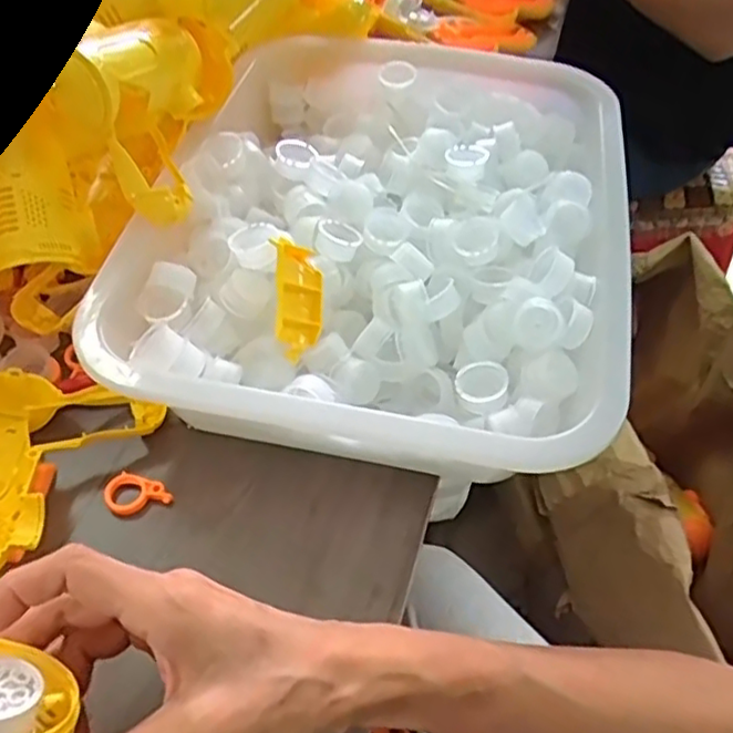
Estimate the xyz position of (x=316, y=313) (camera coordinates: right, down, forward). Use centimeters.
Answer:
(-3.0, -3.2, 43.2)

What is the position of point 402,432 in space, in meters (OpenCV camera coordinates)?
(0.018, 0.032, 0.351)

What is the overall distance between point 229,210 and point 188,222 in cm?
2.8

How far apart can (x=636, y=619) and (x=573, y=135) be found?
385mm

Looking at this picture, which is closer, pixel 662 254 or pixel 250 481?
pixel 250 481

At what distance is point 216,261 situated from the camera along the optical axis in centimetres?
45.3

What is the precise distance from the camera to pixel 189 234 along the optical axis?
1.561 feet

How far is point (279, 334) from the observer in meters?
0.418

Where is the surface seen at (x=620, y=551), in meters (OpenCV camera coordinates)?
(0.212, 0.155, 0.599)

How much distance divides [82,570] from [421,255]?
0.277 m

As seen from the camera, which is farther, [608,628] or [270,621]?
[608,628]

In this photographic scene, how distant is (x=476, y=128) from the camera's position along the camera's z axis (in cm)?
54.3

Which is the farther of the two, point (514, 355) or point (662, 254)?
point (662, 254)

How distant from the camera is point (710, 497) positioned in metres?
0.766

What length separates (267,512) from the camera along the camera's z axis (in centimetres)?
41.6

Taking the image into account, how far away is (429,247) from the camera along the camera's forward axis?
470mm

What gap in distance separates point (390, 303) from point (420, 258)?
3.7cm

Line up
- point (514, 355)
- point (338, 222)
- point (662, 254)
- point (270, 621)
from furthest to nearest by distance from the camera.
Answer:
point (662, 254) > point (338, 222) > point (514, 355) > point (270, 621)

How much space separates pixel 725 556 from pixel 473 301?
419 mm

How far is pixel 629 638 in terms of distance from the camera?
0.573 meters

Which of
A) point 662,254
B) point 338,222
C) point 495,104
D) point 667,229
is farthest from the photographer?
point 667,229

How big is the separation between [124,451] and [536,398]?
0.250 m

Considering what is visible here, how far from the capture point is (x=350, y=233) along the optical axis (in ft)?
1.537
